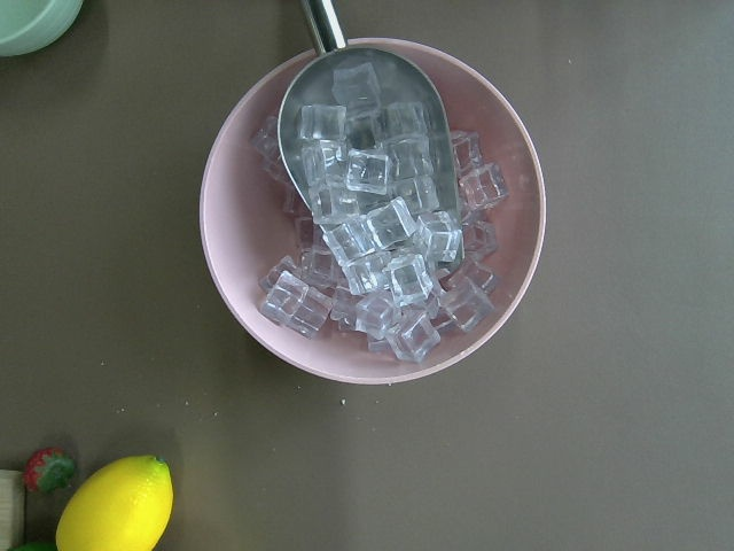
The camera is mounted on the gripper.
Input: Which one is deeper in the image, the pink bowl located at 255,230 or the spot at pixel 80,254?
Output: spot at pixel 80,254
Input: How far are the spot at pixel 80,254 and the pink bowl located at 255,230 from each other? [centimetres] Leave out the unit.
Output: 15.9
Input: The spot at pixel 124,119 is how far from the camera? [centimetres] Leave out the unit.
Output: 41.4
Input: Need depth of the spot at pixel 302,125 from the camera. [centimetres] Leave out the unit.
Output: 31.4
Input: For this photo, is the spot at pixel 413,232 or the spot at pixel 90,263 closer to the camera?
Output: spot at pixel 413,232
Input: Tell me the distance between the spot at pixel 413,232 and the spot at pixel 273,505. [centimetres] Leave out the unit.
Output: 24.1
